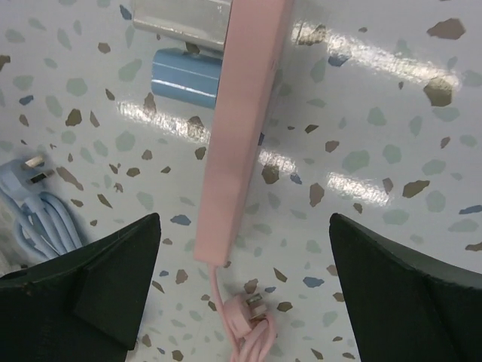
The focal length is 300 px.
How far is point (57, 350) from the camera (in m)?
0.072
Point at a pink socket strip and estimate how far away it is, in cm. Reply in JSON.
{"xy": [258, 22], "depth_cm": 15.1}
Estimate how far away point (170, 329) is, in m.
0.335
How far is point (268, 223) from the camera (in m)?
0.260
